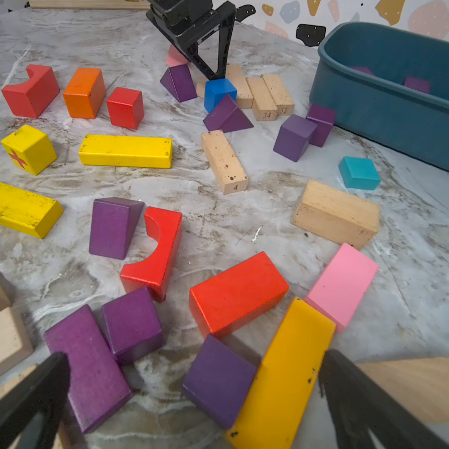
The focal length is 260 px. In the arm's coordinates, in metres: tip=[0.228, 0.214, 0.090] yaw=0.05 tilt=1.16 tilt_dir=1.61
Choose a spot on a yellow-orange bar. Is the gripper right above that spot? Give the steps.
Yellow-orange bar: pixel (282, 372)
Going straight down, the gripper lands at: (195, 387)
Error right in the image: about 0.052 m
Error up in the image: about 0.009 m
Image right, in the arm's axes = (cos(yaw), sin(yaw)) = (cos(0.05), sin(0.05)) = (0.999, 0.050)
Image up, in the arm's axes = (-sin(yaw), cos(yaw)) = (-0.050, 0.999)
Move = error right * image right + error up * image up = 0.052 * (0.999, 0.050) + 0.009 * (-0.050, 0.999) = (0.051, 0.012) m
Target = tip + move = (0.228, 0.214) + (0.051, 0.012) = (0.279, 0.226) m
Length of the move = sqrt(0.051^2 + 0.012^2) = 0.052 m
Lined up (within 0.02 m)? 0.052 >= 0.02, so no
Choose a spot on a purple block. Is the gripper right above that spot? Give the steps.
Purple block: pixel (218, 381)
Going straight down, the gripper lands at: (195, 387)
Error right in the image: about 0.012 m
Error up in the image: about 0.002 m
Image right, in the arm's axes = (cos(yaw), sin(yaw)) = (cos(0.05), sin(0.05)) = (0.999, 0.050)
Image up, in the arm's axes = (-sin(yaw), cos(yaw)) = (-0.050, 0.999)
Move = error right * image right + error up * image up = 0.012 * (0.999, 0.050) + 0.002 * (-0.050, 0.999) = (0.012, 0.003) m
Target = tip + move = (0.228, 0.214) + (0.012, 0.003) = (0.240, 0.217) m
Length of the move = sqrt(0.012^2 + 0.003^2) = 0.012 m
Lined up (within 0.02 m)? 0.012 < 0.02, so yes
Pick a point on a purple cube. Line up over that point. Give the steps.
Purple cube: pixel (132, 323)
Going straight down, the gripper lands at: (195, 387)
Error right in the image: about -0.037 m
Error up in the image: about 0.028 m
Image right, in the arm's axes = (cos(yaw), sin(yaw)) = (cos(0.05), sin(0.05)) = (0.999, 0.050)
Image up, in the arm's axes = (-sin(yaw), cos(yaw)) = (-0.050, 0.999)
Move = error right * image right + error up * image up = -0.037 * (0.999, 0.050) + 0.028 * (-0.050, 0.999) = (-0.038, 0.026) m
Target = tip + move = (0.228, 0.214) + (-0.038, 0.026) = (0.190, 0.240) m
Length of the move = sqrt((-0.038)^2 + 0.026^2) = 0.046 m
Lined up already (within 0.02 m)? 0.046 >= 0.02, so no
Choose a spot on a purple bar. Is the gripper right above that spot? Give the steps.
Purple bar: pixel (88, 367)
Going straight down, the gripper lands at: (195, 387)
Error right in the image: about -0.060 m
Error up in the image: about 0.010 m
Image right, in the arm's axes = (cos(yaw), sin(yaw)) = (cos(0.05), sin(0.05)) = (0.999, 0.050)
Image up, in the arm's axes = (-sin(yaw), cos(yaw)) = (-0.050, 0.999)
Move = error right * image right + error up * image up = -0.060 * (0.999, 0.050) + 0.010 * (-0.050, 0.999) = (-0.060, 0.007) m
Target = tip + move = (0.228, 0.214) + (-0.060, 0.007) = (0.168, 0.221) m
Length of the move = sqrt((-0.060)^2 + 0.007^2) = 0.060 m
Lined up (within 0.02 m)? 0.060 >= 0.02, so no
